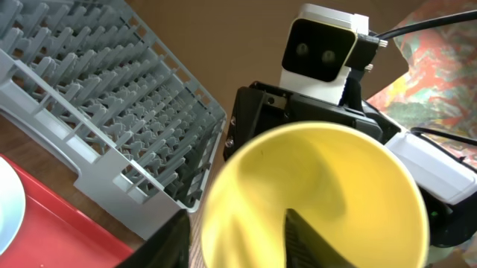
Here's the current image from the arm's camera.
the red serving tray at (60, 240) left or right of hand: left
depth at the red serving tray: 31 cm
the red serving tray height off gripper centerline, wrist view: 19 cm down
